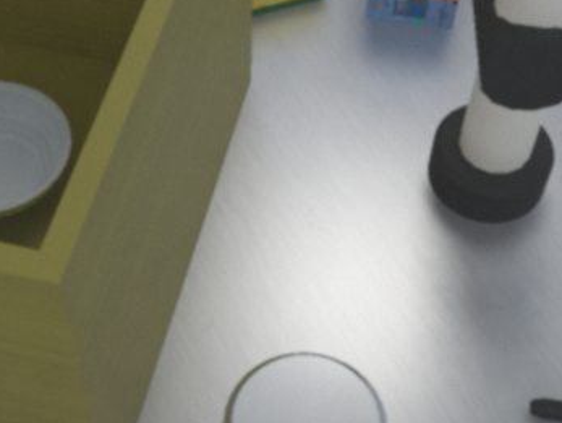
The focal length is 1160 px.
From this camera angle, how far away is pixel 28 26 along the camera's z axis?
764 millimetres

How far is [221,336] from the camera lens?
0.663 meters

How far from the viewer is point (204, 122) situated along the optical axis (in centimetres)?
64.2

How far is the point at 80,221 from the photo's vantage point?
0.441m

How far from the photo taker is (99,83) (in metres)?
0.764

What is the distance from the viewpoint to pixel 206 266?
690mm

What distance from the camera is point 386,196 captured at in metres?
0.723

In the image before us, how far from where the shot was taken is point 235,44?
687 mm
